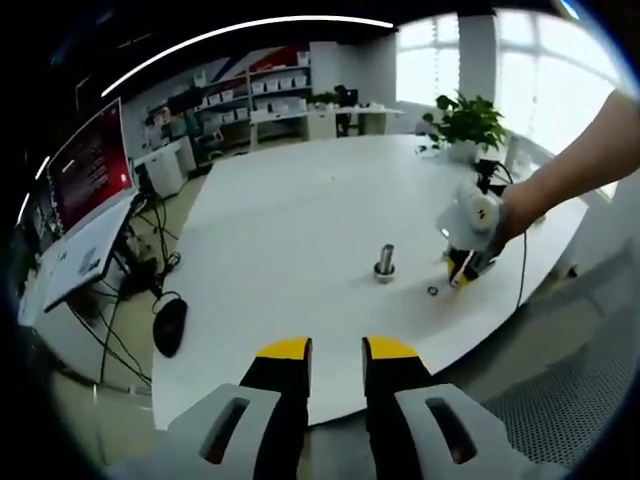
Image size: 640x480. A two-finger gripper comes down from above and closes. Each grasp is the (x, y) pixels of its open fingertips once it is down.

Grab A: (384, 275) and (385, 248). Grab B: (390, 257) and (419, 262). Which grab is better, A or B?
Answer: A

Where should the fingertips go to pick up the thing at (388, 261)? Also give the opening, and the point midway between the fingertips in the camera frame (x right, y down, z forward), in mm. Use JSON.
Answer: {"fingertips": [[374, 260], [396, 263]], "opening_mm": 35, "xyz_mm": [83, 28, 332]}

